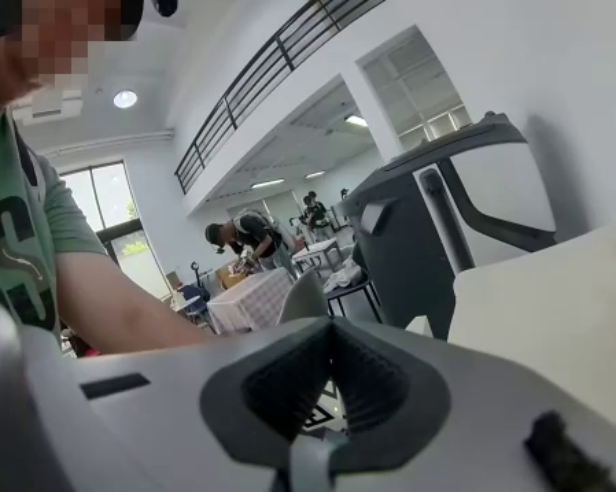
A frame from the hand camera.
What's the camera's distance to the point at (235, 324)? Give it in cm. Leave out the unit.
177.7
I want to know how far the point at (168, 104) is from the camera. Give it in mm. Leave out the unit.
4018
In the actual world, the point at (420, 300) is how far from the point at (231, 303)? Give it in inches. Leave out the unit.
58.1
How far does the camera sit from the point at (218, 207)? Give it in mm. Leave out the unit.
5607
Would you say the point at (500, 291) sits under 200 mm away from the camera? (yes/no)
no
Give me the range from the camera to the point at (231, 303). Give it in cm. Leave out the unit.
168.1
